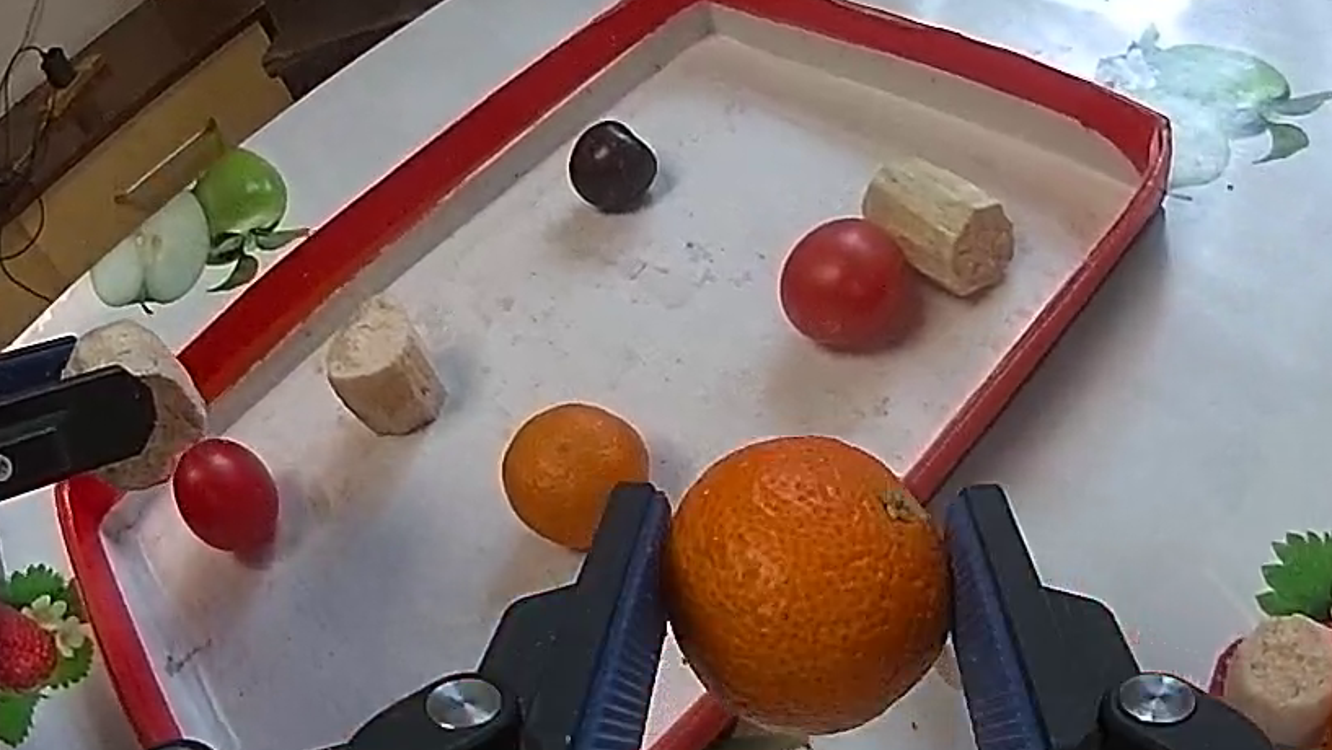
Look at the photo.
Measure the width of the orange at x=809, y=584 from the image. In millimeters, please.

Approximately 32 millimetres.

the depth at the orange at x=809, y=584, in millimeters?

Approximately 102 millimetres.

